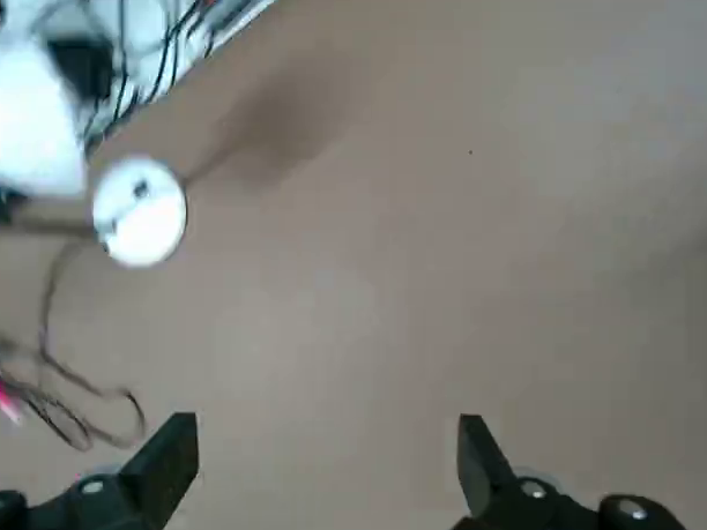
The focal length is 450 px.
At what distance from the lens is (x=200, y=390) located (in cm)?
59.4

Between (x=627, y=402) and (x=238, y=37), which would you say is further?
(x=238, y=37)

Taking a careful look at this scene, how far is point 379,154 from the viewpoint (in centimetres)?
54.1

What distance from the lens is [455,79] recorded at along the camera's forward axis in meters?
0.522

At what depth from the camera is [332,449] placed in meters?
0.558

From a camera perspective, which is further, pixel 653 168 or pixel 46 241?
pixel 46 241

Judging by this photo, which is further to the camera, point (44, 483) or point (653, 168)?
point (44, 483)

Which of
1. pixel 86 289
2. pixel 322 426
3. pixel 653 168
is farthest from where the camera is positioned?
pixel 86 289

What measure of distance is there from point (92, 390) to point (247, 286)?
0.283 meters

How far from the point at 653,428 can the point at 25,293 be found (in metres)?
0.837

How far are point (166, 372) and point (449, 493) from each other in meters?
0.399

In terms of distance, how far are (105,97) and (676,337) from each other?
2.501 feet

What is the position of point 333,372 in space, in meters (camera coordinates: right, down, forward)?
(-0.025, 0.134, 0.557)

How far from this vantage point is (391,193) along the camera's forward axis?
539mm

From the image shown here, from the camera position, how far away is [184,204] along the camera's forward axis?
59.2 centimetres

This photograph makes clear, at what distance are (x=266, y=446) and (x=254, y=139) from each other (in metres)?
0.397

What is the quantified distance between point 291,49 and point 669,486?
670 mm

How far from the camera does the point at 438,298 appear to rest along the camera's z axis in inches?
20.84

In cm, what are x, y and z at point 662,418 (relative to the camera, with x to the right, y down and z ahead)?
(33.9, 16.8, 48.2)

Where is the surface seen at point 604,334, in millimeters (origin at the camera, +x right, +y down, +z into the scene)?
(279, 77, 493)

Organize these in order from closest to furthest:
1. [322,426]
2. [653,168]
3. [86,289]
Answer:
[653,168]
[322,426]
[86,289]

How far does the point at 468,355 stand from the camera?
52.3cm

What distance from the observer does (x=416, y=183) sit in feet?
1.748
